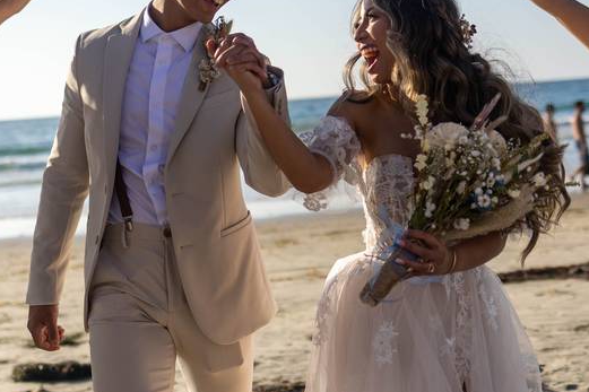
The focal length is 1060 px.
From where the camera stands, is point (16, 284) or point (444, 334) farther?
point (16, 284)

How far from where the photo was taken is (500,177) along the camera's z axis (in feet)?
13.9

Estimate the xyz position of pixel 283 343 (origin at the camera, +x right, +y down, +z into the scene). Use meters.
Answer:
(-0.11, 1.38, 9.97)

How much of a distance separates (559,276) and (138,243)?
357 inches

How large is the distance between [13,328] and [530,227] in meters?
8.35

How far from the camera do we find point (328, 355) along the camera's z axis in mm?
4578

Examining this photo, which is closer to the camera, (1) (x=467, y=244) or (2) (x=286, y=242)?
(1) (x=467, y=244)

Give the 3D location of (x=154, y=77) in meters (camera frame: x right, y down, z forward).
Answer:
(-0.64, -0.54, 4.84)

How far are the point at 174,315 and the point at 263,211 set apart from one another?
18073 millimetres

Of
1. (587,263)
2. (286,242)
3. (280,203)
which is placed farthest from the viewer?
(280,203)

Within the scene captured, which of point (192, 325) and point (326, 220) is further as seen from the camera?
point (326, 220)

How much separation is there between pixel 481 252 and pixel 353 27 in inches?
47.8

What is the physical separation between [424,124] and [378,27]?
2.41 ft

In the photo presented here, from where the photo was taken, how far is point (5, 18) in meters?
5.58

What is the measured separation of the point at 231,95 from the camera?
189 inches

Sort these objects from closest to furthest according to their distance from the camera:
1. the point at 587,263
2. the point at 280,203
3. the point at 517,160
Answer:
the point at 517,160, the point at 587,263, the point at 280,203

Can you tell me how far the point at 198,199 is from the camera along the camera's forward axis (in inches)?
183

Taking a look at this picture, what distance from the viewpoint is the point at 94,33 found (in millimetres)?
5043

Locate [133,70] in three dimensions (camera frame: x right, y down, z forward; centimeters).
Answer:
(-74, -58, 487)

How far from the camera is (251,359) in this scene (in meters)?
4.99

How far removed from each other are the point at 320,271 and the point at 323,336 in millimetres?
9975

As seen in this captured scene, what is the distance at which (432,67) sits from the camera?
4676mm

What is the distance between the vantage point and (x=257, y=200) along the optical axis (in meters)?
25.3
